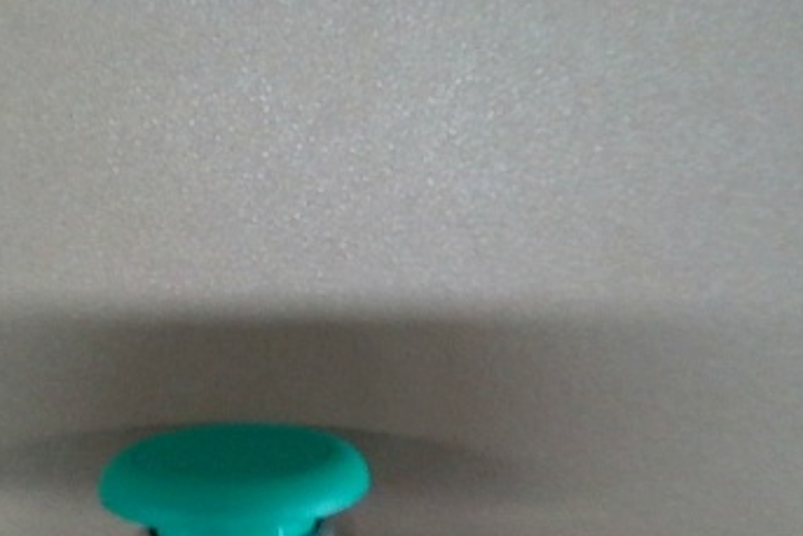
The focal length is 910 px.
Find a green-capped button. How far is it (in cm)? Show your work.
Pixel: (223, 492)
Edges: (99, 495), (364, 495)
Apparent size = 364 − 99 = 265 px
Physical size ≈ 3.7 cm
Distance = focal length × physical size / apparent size = 910 × 3.7 / 265 = 12.7 cm
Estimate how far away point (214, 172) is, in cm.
14.6
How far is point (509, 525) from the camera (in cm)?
15.0
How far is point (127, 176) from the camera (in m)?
0.15
